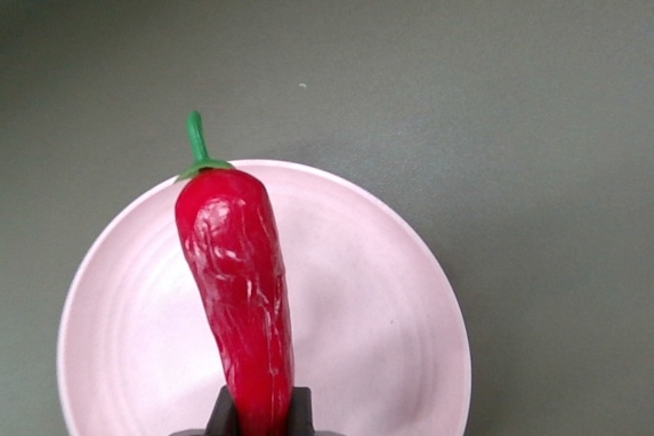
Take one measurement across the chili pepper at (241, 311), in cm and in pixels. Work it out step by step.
Actual span: about 2.5 cm
Opposite edges: (206, 318), (287, 304)
Span in pixels = sqrt((287 - 206)^2 + (318 - 304)^2) = 82 px
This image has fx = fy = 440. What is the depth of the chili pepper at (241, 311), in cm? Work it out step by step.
Depth = focal length * actual span / span in pixels = 440 * 2.5 / 82 = 13.4 cm
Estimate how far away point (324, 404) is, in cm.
22.2
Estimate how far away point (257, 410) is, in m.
0.136
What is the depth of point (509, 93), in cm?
21.6
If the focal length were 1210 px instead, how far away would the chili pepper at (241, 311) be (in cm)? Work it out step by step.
Depth = focal length * actual span / span in pixels = 1210 * 2.5 / 82 = 36.9 cm
